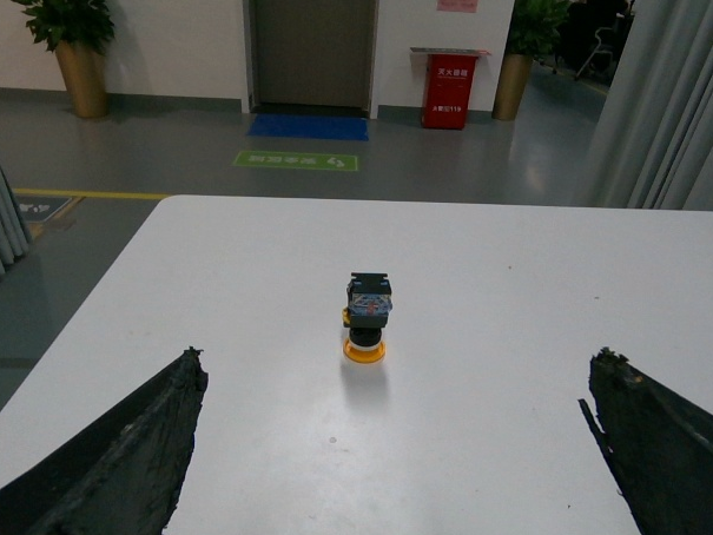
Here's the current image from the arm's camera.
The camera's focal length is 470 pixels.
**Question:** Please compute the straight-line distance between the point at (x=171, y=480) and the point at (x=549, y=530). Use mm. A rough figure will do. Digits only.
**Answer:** 283

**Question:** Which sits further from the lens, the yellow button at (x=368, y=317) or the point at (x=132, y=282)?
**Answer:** point at (x=132, y=282)

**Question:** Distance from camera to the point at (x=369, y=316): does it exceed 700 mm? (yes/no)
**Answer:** No.

